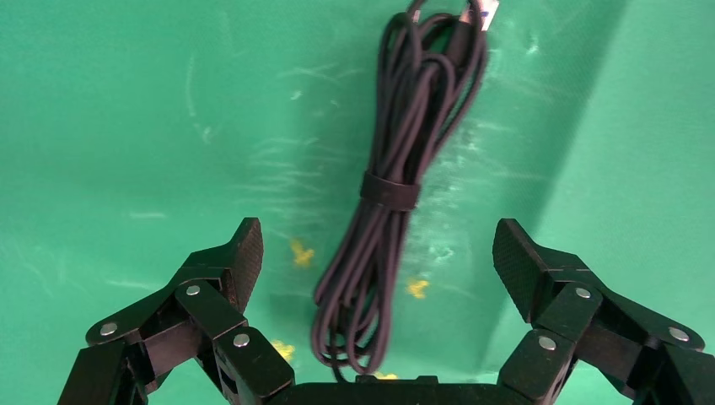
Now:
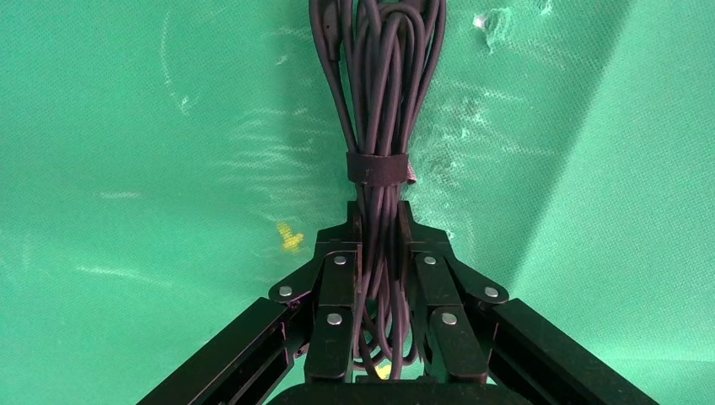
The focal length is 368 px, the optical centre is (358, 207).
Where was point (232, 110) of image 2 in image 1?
[250, 139]
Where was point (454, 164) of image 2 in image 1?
[453, 187]
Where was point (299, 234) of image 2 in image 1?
[310, 251]
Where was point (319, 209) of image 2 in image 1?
[328, 228]
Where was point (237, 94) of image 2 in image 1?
[254, 125]
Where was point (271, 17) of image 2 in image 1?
[285, 57]
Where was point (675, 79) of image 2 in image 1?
[654, 111]
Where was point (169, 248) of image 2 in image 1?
hidden
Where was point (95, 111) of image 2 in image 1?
[128, 141]
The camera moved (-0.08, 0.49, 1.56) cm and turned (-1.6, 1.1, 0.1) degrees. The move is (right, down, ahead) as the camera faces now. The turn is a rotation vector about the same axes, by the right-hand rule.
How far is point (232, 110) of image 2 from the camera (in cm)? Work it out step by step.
Same point in image 1: (250, 139)
Lens distortion: small
With the camera's turn undone = (250, 139) rotated by (1.6, -1.1, -0.1) degrees = (242, 128)
Disparity in y = 128 − 110 = 18 px
Pixels from centre = 128 − 207 = -79 px
Depth = (focal length × move down − pixels from centre × move ahead) / disparity = (368 × 0.49 − (-79) × 1.56) / 18 = (180.32 − (-123.24)) / 18 = 303.56 / 18 = 16.9 cm
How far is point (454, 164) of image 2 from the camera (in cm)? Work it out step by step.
Same point in image 1: (453, 187)
Lens distortion: small
With the camera's turn undone = (453, 187) rotated by (1.6, -1.1, -0.1) degrees = (446, 177)
Disparity in y = 177 − 164 = 13 px
Pixels from centre = 177 − 207 = -30 px
Depth = (focal length × move down − pixels from centre × move ahead) / disparity = (368 × 0.49 − (-30) × 1.56) / 13 = (180.32 − (-46.8)) / 13 = 227.12 / 13 = 17.5 cm
